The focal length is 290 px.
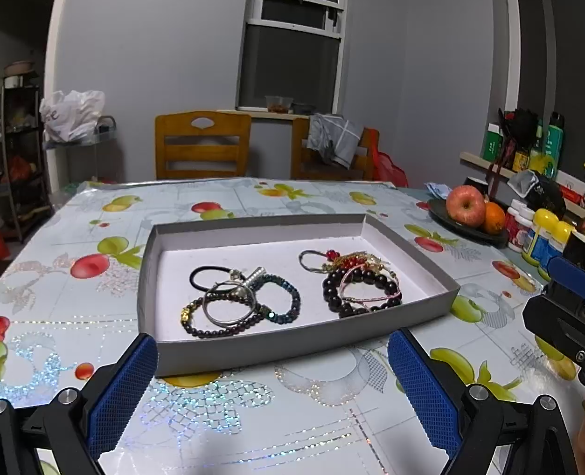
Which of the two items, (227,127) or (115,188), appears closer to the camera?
(115,188)

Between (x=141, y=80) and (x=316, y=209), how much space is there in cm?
109.5

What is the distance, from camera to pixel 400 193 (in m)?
0.72

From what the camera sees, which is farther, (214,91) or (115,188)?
(214,91)

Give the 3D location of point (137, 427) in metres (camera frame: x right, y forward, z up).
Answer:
(-0.095, 0.130, -0.118)

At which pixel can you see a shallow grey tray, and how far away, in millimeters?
(274, 352), 193 millimeters

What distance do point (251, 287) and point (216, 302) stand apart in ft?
0.13

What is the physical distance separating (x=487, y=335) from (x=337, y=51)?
154.3 cm

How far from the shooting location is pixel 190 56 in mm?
1052

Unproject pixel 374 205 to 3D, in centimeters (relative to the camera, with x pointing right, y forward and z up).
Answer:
(17.3, 58.9, 6.8)

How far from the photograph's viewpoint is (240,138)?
3.779 feet

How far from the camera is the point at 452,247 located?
1.463 ft

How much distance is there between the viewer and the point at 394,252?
1.181 ft

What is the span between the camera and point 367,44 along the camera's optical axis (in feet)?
4.13

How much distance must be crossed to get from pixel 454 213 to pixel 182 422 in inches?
21.42

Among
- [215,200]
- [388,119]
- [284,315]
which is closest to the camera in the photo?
[284,315]

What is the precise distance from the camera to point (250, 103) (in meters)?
1.32

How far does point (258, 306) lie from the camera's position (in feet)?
0.82
